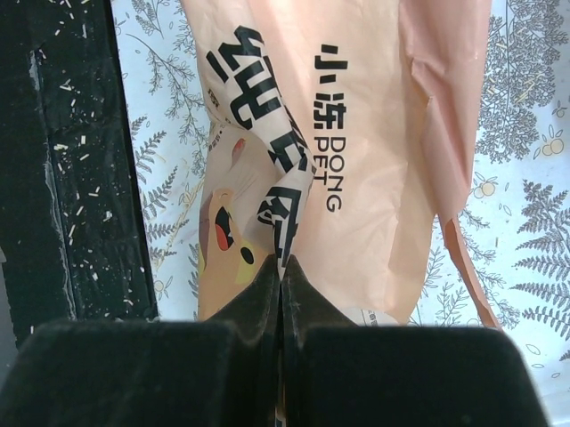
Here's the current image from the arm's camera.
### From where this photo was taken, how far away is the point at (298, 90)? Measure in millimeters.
Close to 141 millimeters.

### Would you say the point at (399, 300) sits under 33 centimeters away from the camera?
yes

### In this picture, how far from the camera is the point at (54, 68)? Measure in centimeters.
Roughly 28.1 centimeters.

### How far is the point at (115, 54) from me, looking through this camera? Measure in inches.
Approximately 11.0 inches.

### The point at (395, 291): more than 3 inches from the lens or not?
yes

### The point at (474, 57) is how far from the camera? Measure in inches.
That's 4.5 inches.

